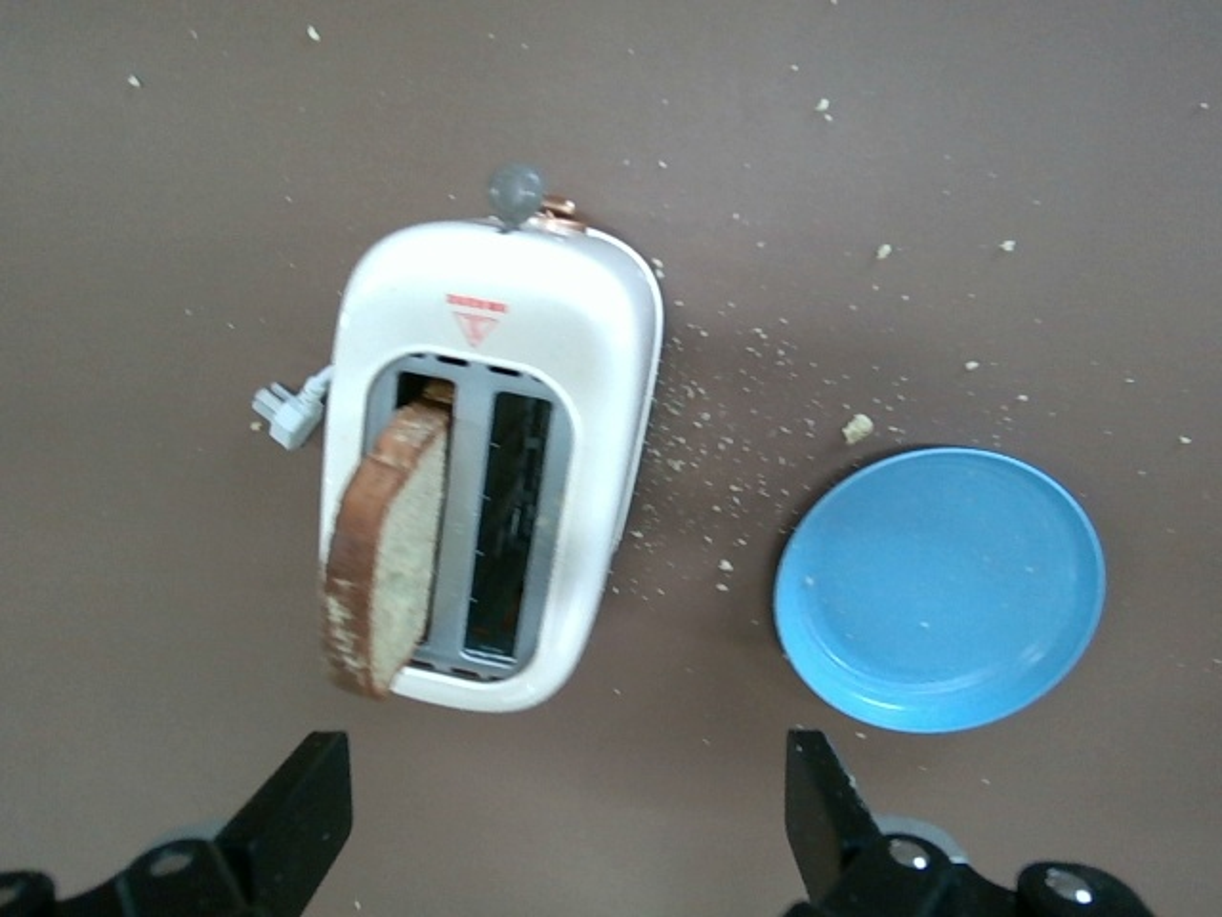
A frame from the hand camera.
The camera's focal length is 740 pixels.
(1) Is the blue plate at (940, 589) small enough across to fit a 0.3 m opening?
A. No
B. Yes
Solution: B.
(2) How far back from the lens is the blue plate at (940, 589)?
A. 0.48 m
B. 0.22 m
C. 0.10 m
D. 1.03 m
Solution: A.
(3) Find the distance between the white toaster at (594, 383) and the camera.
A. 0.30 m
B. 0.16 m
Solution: A.
